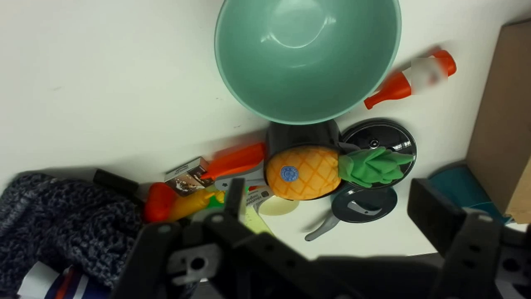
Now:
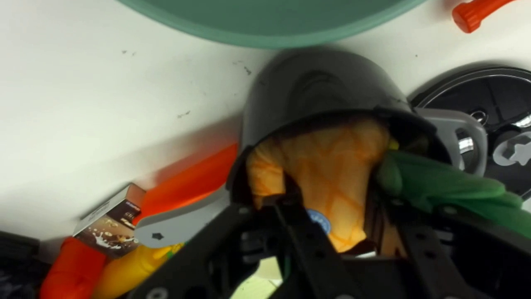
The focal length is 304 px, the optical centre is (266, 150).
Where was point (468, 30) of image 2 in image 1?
[368, 108]
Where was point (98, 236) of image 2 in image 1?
[178, 183]
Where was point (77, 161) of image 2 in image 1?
[176, 143]
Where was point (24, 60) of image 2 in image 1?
[170, 97]
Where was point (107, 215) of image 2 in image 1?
[187, 172]
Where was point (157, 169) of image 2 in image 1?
[216, 151]
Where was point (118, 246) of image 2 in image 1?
[186, 190]
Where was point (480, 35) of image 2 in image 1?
[377, 107]
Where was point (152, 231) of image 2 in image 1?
[223, 182]
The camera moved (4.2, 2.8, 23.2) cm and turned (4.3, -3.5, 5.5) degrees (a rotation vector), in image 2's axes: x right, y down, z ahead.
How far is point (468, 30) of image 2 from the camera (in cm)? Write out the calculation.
Same point in image 1: (368, 108)
Lens distortion: small
Corrected for the turn = (368, 108) rotated by (-4.3, 3.5, -5.5) degrees = (385, 120)
Disparity in y = 120 − 30 = 90 px
Pixels from centre = 120 − 150 = -30 px
Depth = (focal length × move down − pixels from centre × move ahead) / disparity = (304 × 2.8 − (-30) × 23.2) / 90 = (851.2 − (-696)) / 90 = 1547.2 / 90 = 17.2 cm
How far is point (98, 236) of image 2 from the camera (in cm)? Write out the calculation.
Same point in image 1: (178, 183)
Lens distortion: small
Corrected for the turn = (178, 183) rotated by (-4.3, 3.5, -5.5) degrees = (201, 213)
Disparity in x = 201 − 98 = 103 px
Pixels from centre = 201 − 266 = -65 px
Depth = (focal length × move right − pixels from centre × move ahead) / disparity = (304 × 4.2 − (-65) × 23.2) / 103 = (1276.8 − (-1508)) / 103 = 2784.8 / 103 = 27.0 cm
